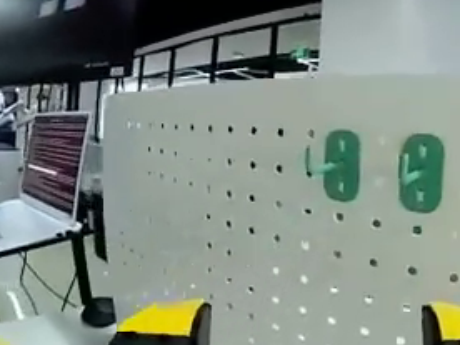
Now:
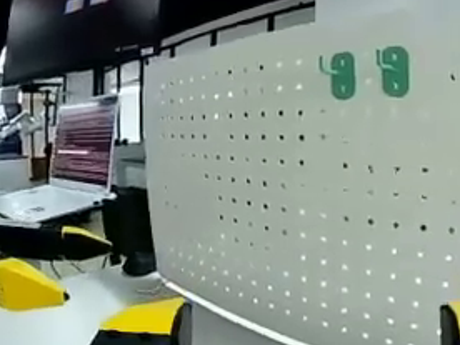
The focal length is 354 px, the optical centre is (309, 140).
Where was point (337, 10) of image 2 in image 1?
[344, 28]
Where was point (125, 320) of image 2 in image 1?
on the gripper
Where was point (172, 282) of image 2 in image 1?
hidden
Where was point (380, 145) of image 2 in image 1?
[386, 273]
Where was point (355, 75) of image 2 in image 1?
[359, 168]
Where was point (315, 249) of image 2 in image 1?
out of view
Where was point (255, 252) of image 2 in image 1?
out of view
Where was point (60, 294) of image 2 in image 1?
moved
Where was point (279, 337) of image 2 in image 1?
out of view
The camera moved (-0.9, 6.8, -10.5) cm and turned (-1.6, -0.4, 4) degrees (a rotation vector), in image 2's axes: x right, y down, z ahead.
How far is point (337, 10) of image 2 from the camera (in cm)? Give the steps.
Match in image 1: (344, 28)
Lens distortion: too large to triangulate
Depth ≈ 293.5 cm
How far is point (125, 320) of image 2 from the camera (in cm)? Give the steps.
Match in image 1: it moves with the camera, so can't triangulate
Depth ≈ 8.0 cm
